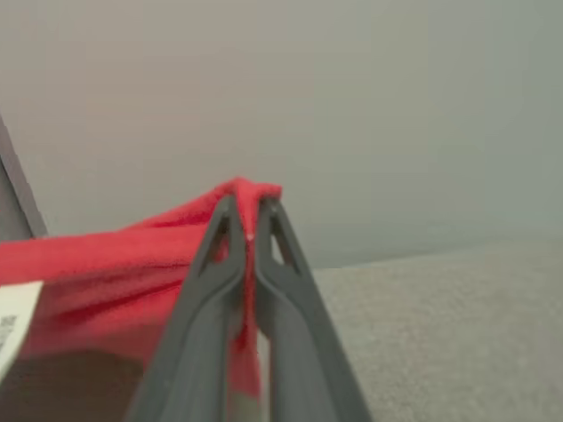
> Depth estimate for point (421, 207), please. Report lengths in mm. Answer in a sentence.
The distance from the camera to point (421, 207) comes out to 538 mm.
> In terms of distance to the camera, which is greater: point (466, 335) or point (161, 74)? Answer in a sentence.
When point (466, 335) and point (161, 74) are compared by camera distance, the farther is point (161, 74).
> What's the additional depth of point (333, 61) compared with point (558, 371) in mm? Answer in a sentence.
Seen from the camera, point (333, 61) lies further off than point (558, 371) by about 234 mm.
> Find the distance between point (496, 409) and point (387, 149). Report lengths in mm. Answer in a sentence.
The distance from point (496, 409) to point (387, 149) is 343 mm.
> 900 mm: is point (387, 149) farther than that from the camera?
Nope
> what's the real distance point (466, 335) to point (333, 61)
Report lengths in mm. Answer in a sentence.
Point (333, 61) lies at a distance from point (466, 335) of about 302 mm.
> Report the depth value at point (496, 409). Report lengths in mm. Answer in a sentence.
The picture puts point (496, 409) at a depth of 183 mm.
